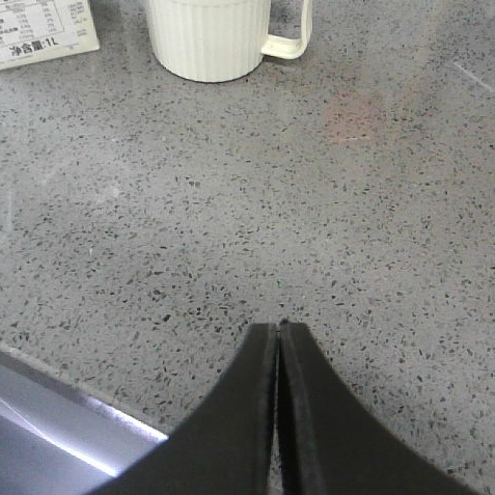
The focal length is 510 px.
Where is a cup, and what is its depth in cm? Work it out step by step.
Location: (207, 40)
Edge pixels: (152, 40), (308, 40)
Size in the image = 308 − 152 = 156 px
Real size ≈ 9.7 cm
Distance from the camera = focal length × real size ÷ size in the image = 510 × 9.7 ÷ 156 = 31.7 cm
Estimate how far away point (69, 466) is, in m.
0.204
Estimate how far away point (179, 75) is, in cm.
32.6
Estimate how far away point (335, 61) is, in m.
0.346
